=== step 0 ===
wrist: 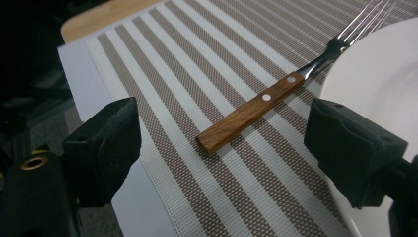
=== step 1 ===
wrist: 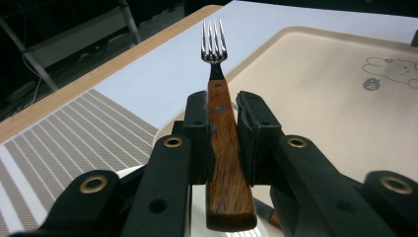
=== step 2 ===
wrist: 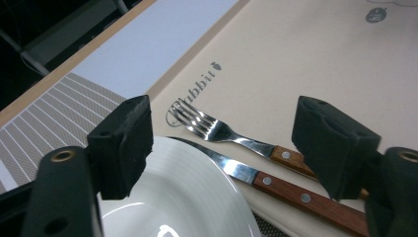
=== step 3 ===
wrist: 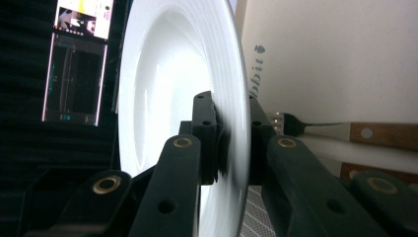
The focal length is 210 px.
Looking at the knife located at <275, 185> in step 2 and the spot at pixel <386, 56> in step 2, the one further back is the spot at pixel <386, 56> in step 2.
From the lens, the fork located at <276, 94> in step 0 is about 0.162 meters away.
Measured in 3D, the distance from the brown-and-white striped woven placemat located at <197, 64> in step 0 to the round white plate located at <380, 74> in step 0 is 0.140 meters.
